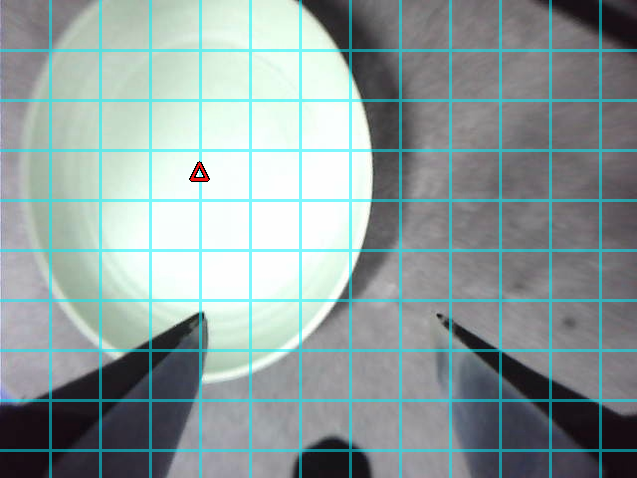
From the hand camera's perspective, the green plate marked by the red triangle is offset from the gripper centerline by 1.8 centimeters up.
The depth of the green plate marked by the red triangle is 24.4 centimeters.
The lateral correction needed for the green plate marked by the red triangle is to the left.
